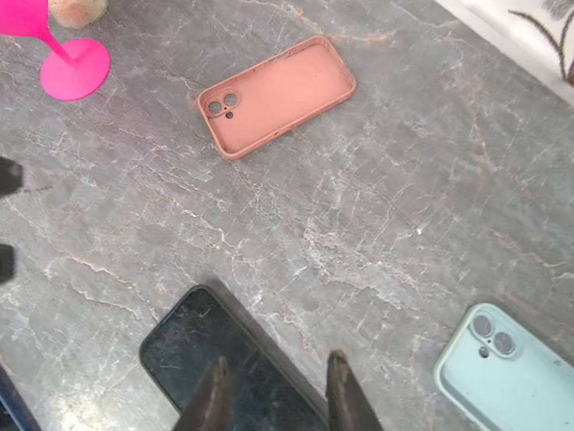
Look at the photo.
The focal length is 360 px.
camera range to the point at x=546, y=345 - 29.6 cm.
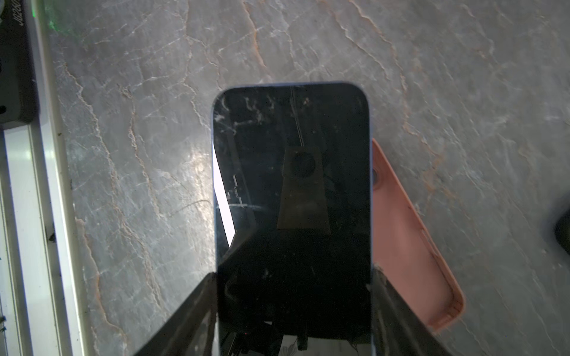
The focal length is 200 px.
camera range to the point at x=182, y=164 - 16.7 cm.
